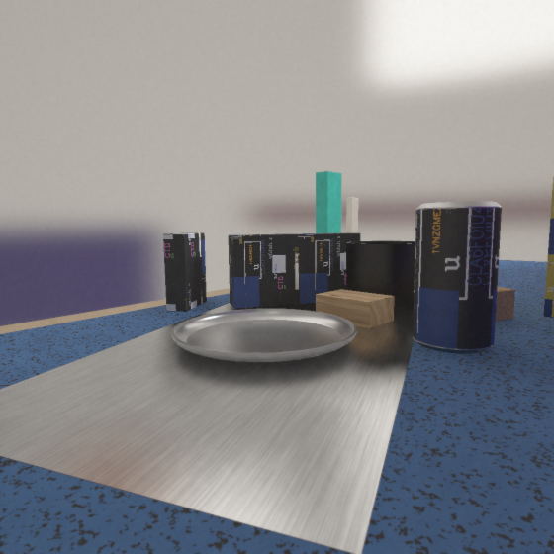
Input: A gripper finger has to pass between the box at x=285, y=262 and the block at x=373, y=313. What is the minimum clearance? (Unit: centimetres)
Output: 6.3
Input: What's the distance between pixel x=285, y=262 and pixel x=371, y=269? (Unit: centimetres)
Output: 11.8
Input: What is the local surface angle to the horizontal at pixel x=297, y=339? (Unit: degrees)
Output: 0
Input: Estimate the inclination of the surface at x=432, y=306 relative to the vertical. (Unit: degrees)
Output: 0
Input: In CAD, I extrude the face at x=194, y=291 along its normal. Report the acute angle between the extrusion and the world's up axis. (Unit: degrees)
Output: 90
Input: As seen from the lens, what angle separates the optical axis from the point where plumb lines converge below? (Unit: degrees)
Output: 83
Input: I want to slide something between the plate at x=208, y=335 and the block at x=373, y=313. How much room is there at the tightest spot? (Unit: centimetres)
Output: 1.8
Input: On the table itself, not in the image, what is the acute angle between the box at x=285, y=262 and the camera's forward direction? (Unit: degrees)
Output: 73
